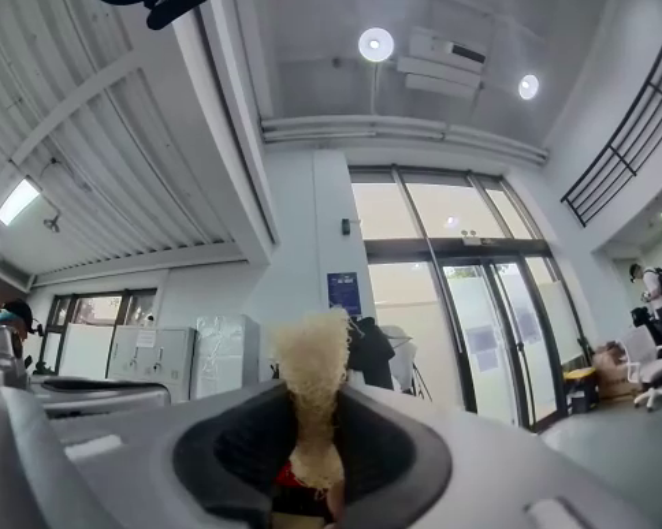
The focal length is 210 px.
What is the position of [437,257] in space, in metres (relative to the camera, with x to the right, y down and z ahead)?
(1.460, -0.107, 2.678)

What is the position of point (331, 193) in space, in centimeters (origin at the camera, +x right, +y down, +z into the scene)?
(1.5, -99.5, 280.5)

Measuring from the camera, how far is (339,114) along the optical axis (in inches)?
131.78

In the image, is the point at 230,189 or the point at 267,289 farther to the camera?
the point at 267,289

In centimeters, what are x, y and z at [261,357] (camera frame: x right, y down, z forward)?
(-63.3, 85.4, 171.2)

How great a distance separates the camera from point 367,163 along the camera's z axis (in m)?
3.741

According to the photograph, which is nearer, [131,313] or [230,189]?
[230,189]

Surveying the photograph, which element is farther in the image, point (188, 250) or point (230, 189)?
point (188, 250)

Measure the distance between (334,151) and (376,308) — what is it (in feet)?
9.060

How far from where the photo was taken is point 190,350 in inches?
52.54

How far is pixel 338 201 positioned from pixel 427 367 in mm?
2298

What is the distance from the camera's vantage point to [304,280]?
2.106 meters

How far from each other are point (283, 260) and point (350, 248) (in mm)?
764

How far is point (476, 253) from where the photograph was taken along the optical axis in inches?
107.07

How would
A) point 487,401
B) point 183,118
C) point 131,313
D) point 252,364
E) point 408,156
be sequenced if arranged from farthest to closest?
1. point 408,156
2. point 131,313
3. point 487,401
4. point 252,364
5. point 183,118

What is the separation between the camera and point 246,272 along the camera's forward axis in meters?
2.148

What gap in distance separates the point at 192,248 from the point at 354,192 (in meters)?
2.621

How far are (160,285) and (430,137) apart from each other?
5030 millimetres

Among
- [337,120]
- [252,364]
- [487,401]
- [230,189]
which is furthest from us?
[337,120]

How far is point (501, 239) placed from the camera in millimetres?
2828

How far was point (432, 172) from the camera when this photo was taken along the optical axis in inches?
149.44

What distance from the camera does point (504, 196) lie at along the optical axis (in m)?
3.614

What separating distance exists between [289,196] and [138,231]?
1.981m
